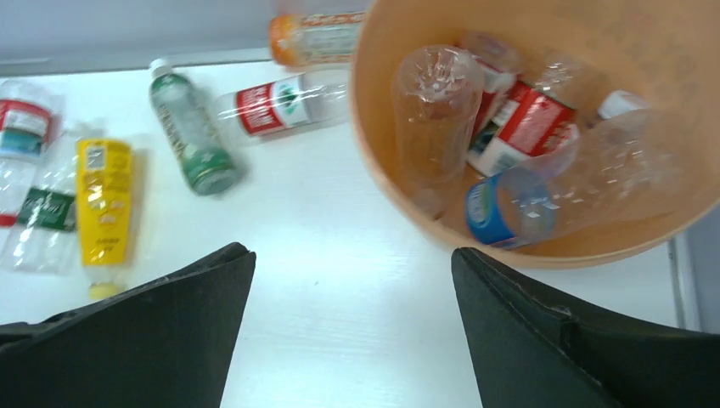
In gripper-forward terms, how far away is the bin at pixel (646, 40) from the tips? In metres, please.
0.188
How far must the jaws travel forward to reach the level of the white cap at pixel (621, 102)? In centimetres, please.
15.9
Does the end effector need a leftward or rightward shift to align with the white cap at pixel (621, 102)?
right
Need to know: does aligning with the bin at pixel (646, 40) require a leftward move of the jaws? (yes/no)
no
